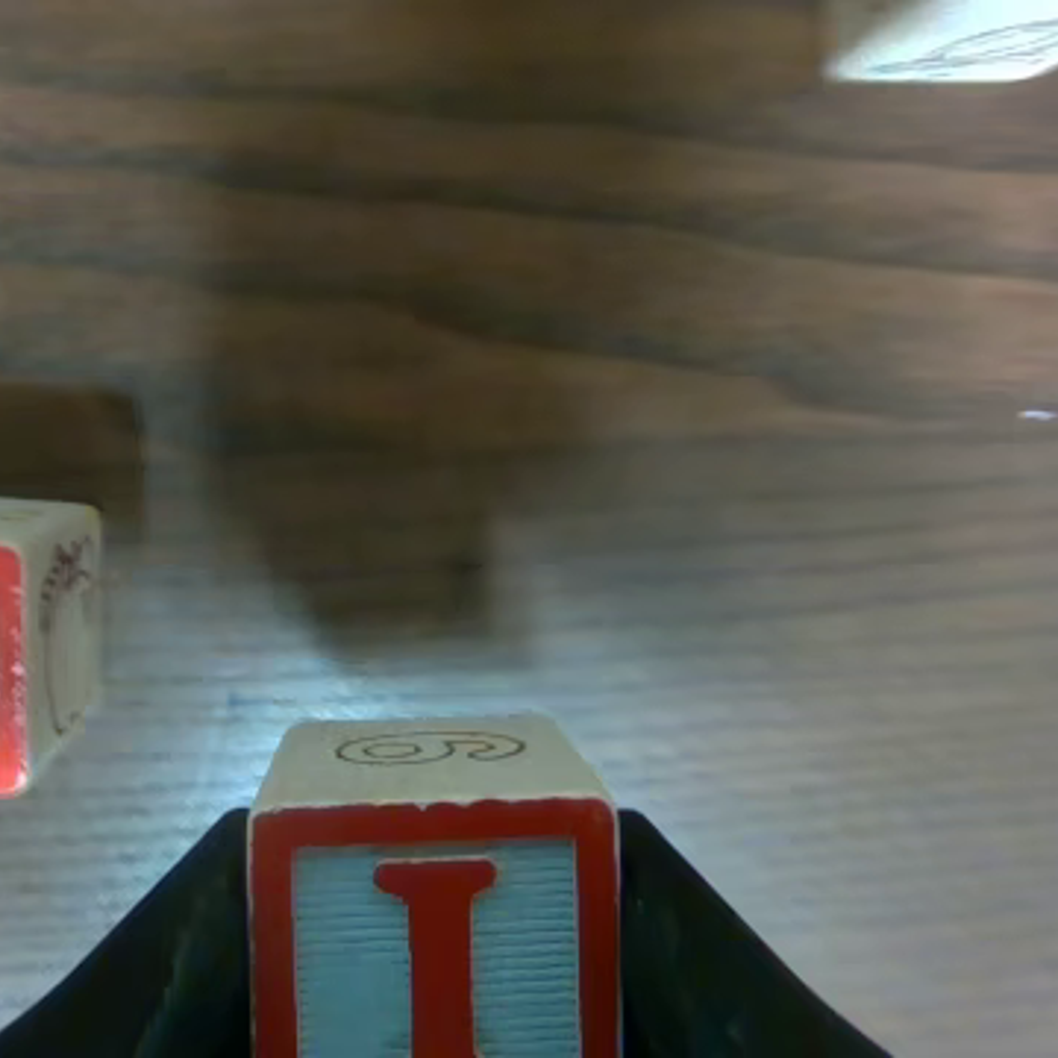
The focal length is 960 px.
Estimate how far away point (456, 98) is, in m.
0.124
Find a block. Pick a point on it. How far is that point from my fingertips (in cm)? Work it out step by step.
Where the fingertips would meet: pixel (412, 868), depth ~ 9.5 cm
Block: pixel (430, 865), depth ~ 7.5 cm
Forward = object depth - fingertip depth = 7.5 - 9.5 = -2.0 cm
Right of the fingertips ~ 0.2 cm
Down from the fingertips ~ -0.8 cm
Distance = sqrt(forward**2 + right**2 + down**2) = sqrt((-2.0)**2 + 0.2**2 + (-0.8)**2) = 2.2 cm
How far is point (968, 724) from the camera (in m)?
0.142
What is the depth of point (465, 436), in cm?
13.1
